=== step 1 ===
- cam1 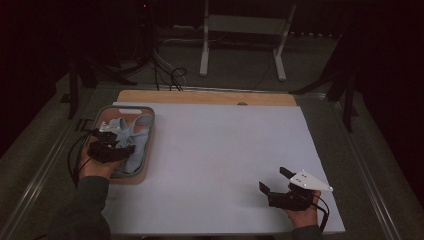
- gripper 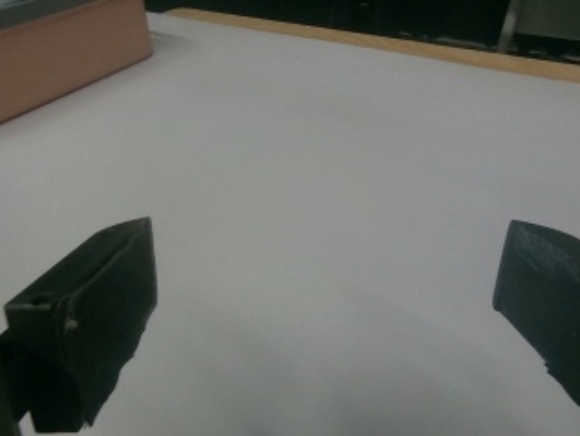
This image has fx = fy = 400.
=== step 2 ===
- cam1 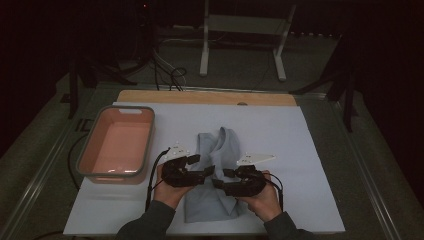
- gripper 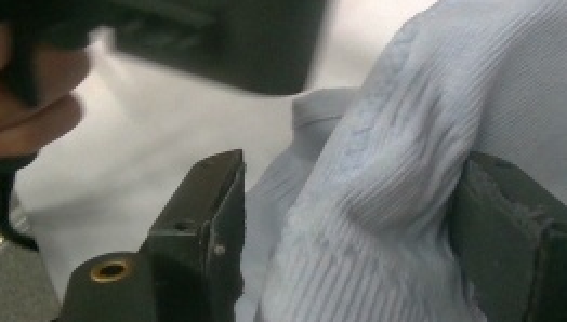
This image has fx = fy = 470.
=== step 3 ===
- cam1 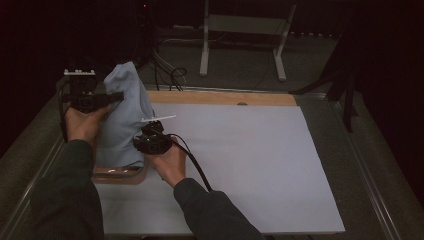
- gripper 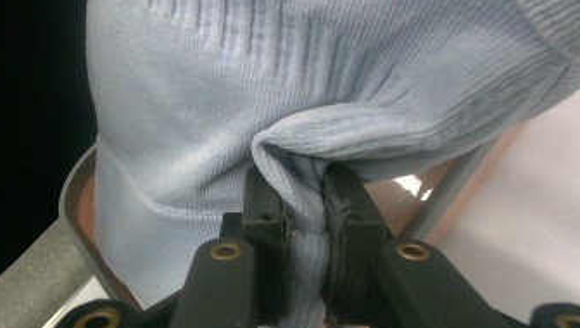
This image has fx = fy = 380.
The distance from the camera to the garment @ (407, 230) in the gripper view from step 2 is 9 centimetres.
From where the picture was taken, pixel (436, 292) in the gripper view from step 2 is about 9 centimetres away.
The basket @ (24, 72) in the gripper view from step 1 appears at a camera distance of 36 centimetres.
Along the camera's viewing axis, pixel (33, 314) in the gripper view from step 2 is 111 centimetres out.
